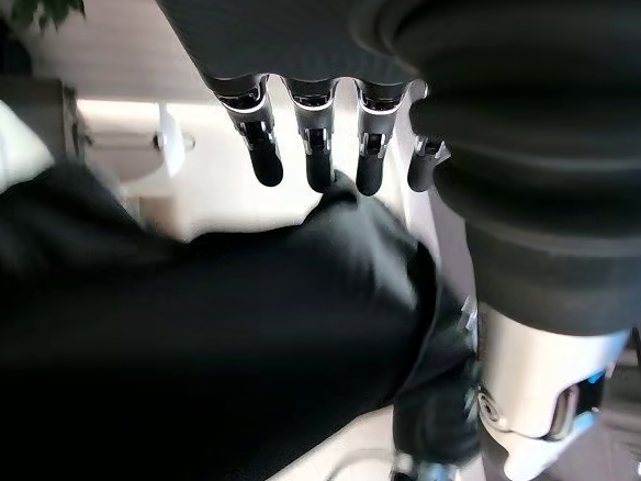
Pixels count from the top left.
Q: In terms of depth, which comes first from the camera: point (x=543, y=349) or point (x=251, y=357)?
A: point (x=543, y=349)
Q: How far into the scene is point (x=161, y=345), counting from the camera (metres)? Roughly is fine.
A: 0.13
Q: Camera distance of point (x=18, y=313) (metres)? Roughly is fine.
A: 0.12
